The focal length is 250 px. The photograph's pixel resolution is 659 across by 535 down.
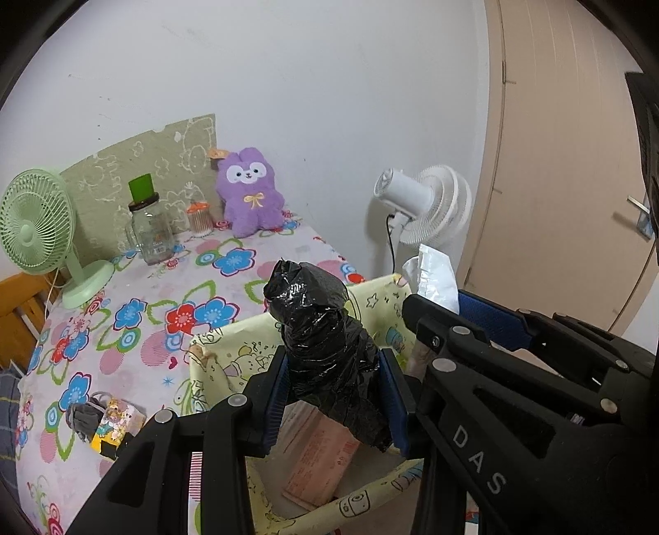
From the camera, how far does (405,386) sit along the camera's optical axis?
0.08m

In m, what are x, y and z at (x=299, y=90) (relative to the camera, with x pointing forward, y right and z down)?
(0.495, -0.082, -0.500)

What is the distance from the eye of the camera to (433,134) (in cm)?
74.4

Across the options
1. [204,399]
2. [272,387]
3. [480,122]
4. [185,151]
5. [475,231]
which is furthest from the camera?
[475,231]

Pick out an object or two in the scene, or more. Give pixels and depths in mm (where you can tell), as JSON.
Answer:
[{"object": "green desk fan", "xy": [37, 231]}, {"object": "yellow cartoon-print fabric bin", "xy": [231, 354], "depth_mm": 189}, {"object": "glass jar", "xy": [148, 231]}, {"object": "floral-cloth table", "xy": [136, 313], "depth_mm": 326}, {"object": "purple plush toy", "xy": [251, 194], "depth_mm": 488}, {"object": "pink flat packet", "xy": [321, 457], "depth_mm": 168}]

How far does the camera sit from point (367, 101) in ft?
1.92

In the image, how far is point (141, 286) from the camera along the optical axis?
0.38 meters

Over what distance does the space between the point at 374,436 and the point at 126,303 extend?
460 mm

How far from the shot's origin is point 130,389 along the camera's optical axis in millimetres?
222

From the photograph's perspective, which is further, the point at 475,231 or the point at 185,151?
the point at 475,231

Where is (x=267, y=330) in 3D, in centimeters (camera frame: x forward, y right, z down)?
(19.3, -5.0, 3.4)

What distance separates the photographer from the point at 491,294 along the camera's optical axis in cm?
107.5

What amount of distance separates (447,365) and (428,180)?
2.409 ft

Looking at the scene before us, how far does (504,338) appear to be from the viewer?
0.334 feet

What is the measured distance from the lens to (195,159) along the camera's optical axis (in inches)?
19.07

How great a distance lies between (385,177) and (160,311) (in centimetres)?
62.2

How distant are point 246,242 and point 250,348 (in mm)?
347

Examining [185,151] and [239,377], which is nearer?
[239,377]
